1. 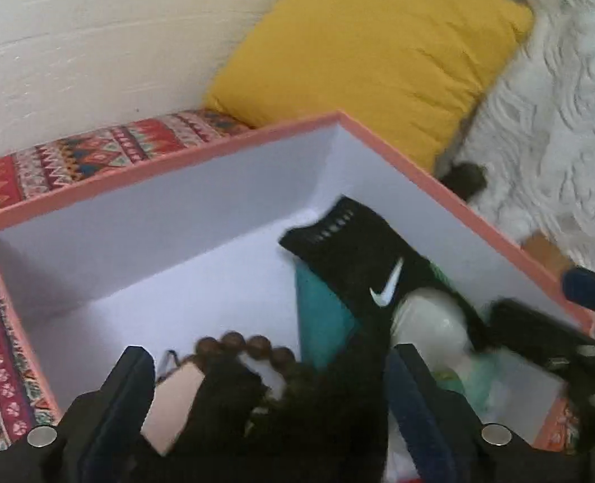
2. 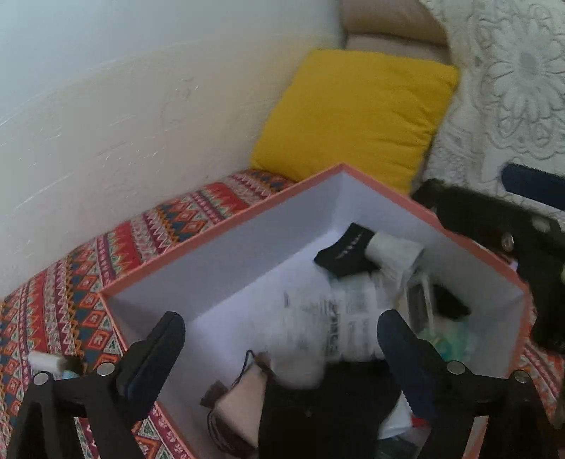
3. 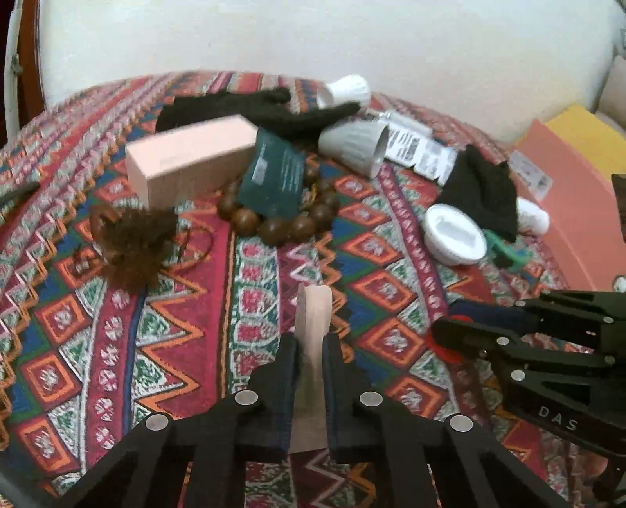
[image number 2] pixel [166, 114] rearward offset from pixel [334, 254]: 0.079m
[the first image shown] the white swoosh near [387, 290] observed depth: 0.325m
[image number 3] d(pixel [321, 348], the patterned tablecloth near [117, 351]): 0.131m
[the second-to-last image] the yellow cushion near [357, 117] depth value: 0.411m
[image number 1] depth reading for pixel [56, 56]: 0.377m
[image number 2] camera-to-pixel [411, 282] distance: 0.251m
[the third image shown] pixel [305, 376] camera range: 0.109m
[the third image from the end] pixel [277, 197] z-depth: 0.398m
